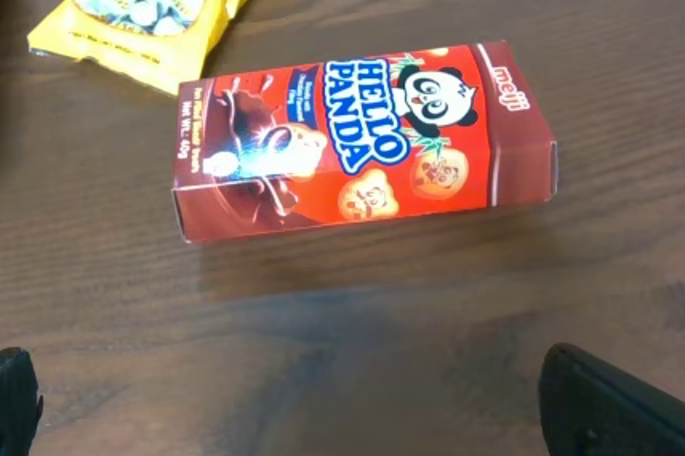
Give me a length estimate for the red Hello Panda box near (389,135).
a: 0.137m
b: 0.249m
a

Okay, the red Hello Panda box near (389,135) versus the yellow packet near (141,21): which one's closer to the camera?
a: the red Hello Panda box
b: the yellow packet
a

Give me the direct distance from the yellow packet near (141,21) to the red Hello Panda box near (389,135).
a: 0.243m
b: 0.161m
b

